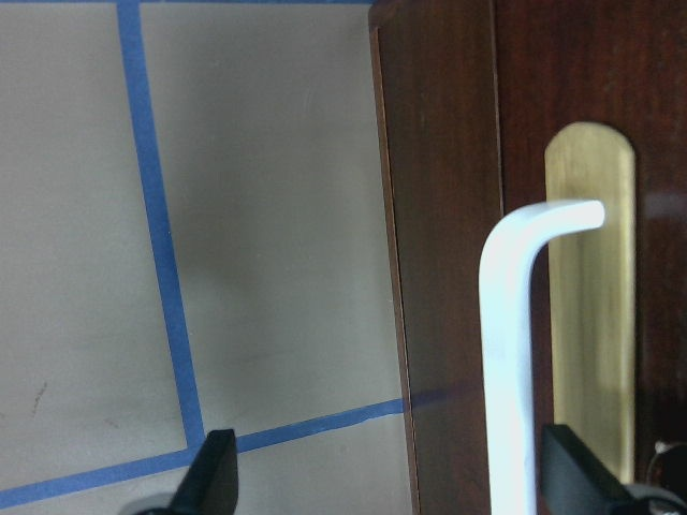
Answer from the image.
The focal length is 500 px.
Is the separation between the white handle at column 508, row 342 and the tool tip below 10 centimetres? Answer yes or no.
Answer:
Yes.
